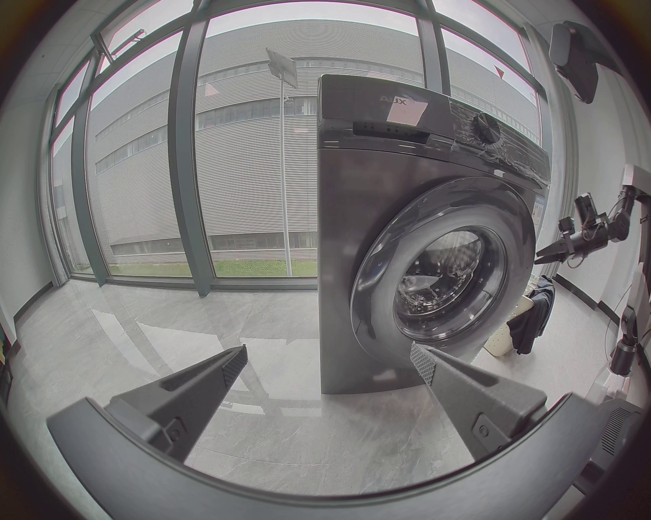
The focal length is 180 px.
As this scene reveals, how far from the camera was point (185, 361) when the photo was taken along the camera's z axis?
59.0 centimetres

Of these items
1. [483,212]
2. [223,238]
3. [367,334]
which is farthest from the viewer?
[223,238]

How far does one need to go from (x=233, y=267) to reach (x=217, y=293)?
209 mm

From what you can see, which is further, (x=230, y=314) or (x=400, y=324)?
(x=230, y=314)

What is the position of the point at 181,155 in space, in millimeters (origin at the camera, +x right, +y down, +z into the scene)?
(-795, -583, 718)

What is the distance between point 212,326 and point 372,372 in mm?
812

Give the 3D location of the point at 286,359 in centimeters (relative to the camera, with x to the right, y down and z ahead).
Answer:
(-16.2, 41.8, 67.3)

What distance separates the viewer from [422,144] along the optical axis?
21.7 cm

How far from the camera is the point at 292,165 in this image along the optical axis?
2.889ft

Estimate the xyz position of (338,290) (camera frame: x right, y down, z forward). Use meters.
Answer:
(0.026, 0.059, 0.330)

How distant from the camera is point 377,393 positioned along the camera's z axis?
52.7 centimetres

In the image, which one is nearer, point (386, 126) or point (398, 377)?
point (386, 126)

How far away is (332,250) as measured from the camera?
29.7 centimetres

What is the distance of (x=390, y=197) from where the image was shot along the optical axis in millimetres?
257

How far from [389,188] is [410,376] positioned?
1.894 ft

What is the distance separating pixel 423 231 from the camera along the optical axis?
255mm

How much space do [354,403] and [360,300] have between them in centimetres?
47.1

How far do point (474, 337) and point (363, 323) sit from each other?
343 millimetres

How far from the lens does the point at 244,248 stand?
107.9 cm

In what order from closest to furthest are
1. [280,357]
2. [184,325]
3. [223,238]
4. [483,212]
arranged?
1. [483,212]
2. [280,357]
3. [184,325]
4. [223,238]

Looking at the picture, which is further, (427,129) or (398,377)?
(398,377)

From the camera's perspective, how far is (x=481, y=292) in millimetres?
361

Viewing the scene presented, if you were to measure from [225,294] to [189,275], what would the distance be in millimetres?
381
